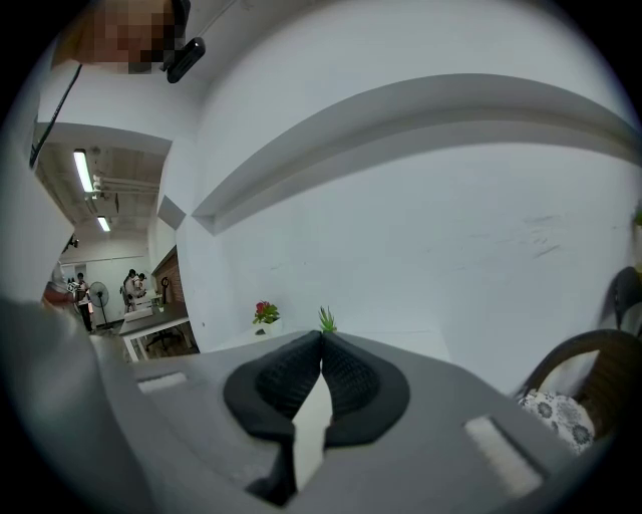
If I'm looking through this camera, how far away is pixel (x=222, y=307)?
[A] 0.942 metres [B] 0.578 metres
A
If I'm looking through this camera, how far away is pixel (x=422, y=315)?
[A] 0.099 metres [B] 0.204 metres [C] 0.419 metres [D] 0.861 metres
C
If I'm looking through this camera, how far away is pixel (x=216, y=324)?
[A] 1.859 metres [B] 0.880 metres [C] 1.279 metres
B
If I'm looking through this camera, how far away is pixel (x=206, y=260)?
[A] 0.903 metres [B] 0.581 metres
A
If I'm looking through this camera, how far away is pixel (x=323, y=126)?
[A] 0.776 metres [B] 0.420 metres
B
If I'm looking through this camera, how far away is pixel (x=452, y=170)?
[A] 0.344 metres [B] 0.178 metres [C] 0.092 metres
A
